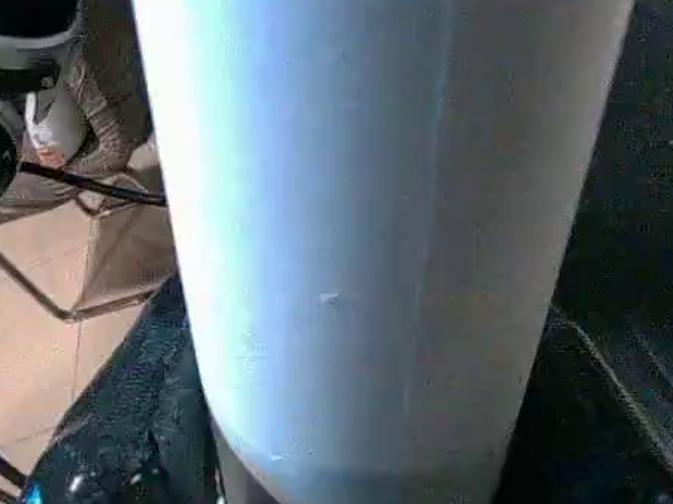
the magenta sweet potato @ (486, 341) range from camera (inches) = Can't see any magenta sweet potato
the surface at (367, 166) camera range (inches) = 1.8
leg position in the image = (363, 218)
